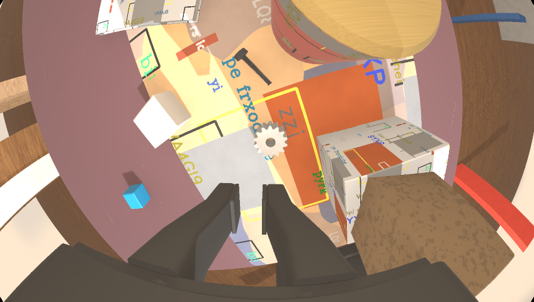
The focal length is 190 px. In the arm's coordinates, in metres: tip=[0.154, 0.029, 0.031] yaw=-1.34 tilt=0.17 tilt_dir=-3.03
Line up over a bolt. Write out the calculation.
Bolt: at (249, 62)
Going straight down, the gripper lands at: (258, 149)
Offset right in the image ≈ -0.008 m
Offset up in the image ≈ 0.074 m
Image right, in the arm's axes = (cos(yaw), sin(yaw)) = (cos(-1.34), sin(-1.34)) = (0.229, -0.973)
Image up, in the arm's axes = (-sin(yaw), cos(yaw)) = (0.973, 0.229)
Move = offset right * image right + offset up * image up = -0.008 * (0.229, -0.973) + 0.074 * (0.973, 0.229) = (0.070, 0.025) m
Target = tip + move = (0.154, 0.029) + (0.070, 0.025) = (0.224, 0.054) m
Distance to move = sqrt(0.070^2 + 0.025^2) = 0.074 m
Already lined up (within 0.02 m)? 0.074 >= 0.02, so no
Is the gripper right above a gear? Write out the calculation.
Gear: at (270, 143)
Going straight down, the gripper lands at: (258, 149)
Offset right in the image ≈ 0.011 m
Offset up in the image ≈ 0.003 m
Image right, in the arm's axes = (cos(yaw), sin(yaw)) = (cos(-1.34), sin(-1.34)) = (0.229, -0.973)
Image up, in the arm's axes = (-sin(yaw), cos(yaw)) = (0.973, 0.229)
Move = offset right * image right + offset up * image up = 0.011 * (0.229, -0.973) + 0.003 * (0.973, 0.229) = (0.005, -0.010) m
Target = tip + move = (0.154, 0.029) + (0.005, -0.010) = (0.159, 0.019) m
Distance to move = sqrt(0.005^2 + (-0.010)^2) = 0.011 m
Lined up (within 0.02 m)? 0.011 < 0.02, so yes
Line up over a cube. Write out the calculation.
Cube: at (161, 117)
Going straight down, the gripper lands at: (258, 149)
Offset right in the image ≈ -0.078 m
Offset up in the image ≈ 0.034 m
Image right, in the arm's axes = (cos(yaw), sin(yaw)) = (cos(-1.34), sin(-1.34)) = (0.229, -0.973)
Image up, in the arm's axes = (-sin(yaw), cos(yaw)) = (0.973, 0.229)
Move = offset right * image right + offset up * image up = -0.078 * (0.229, -0.973) + 0.034 * (0.973, 0.229) = (0.015, 0.084) m
Target = tip + move = (0.154, 0.029) + (0.015, 0.084) = (0.169, 0.113) m
Distance to move = sqrt(0.015^2 + 0.084^2) = 0.085 m
Already lined up (within 0.02 m)? 0.085 >= 0.02, so no
